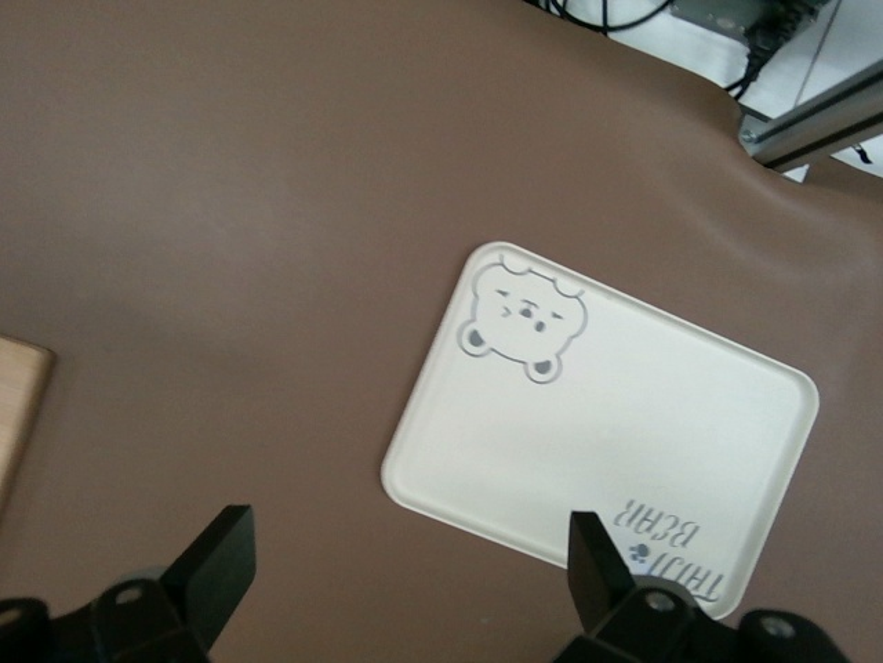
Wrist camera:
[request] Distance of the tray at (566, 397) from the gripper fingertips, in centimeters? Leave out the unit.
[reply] 38.0
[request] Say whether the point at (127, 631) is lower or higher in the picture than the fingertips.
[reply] lower
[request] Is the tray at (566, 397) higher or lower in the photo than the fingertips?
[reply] higher
